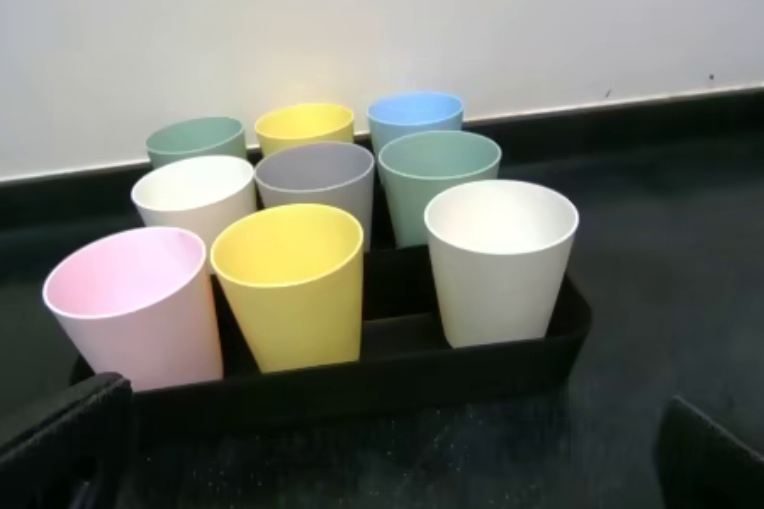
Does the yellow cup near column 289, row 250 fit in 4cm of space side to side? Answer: no
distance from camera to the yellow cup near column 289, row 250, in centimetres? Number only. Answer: 30.2
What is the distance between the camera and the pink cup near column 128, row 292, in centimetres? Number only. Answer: 29.7
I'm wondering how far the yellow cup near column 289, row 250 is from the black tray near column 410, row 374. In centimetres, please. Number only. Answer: 9.3
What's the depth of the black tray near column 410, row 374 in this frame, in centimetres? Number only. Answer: 27.4
